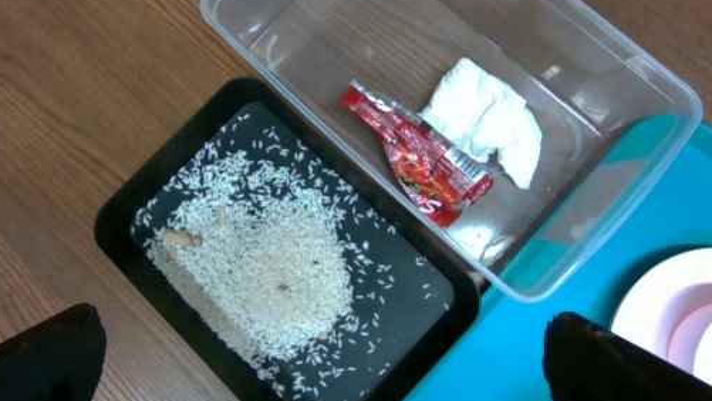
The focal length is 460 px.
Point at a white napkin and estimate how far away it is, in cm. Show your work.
Position in the image: (475, 111)
Opposite edges: (437, 86), (540, 153)
Span in pixels = √((540 - 437)² + (153 - 86)²) = 123 px
Real span ≈ 9.9 cm
Distance = focal length × real span / span in pixels = 460 × 9.9 / 123 = 37.0 cm
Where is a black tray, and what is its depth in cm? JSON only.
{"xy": [425, 346], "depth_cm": 37.6}
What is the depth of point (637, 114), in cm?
34.8
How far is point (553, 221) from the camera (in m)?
0.37
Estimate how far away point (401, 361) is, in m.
0.38
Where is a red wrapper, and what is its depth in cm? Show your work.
Position in the image: (446, 181)
Opposite edges: (345, 93), (471, 204)
Span in pixels = √((471 - 345)² + (204 - 93)²) = 168 px
Real span ≈ 13.3 cm
Distance = focal length × real span / span in pixels = 460 × 13.3 / 168 = 36.4 cm
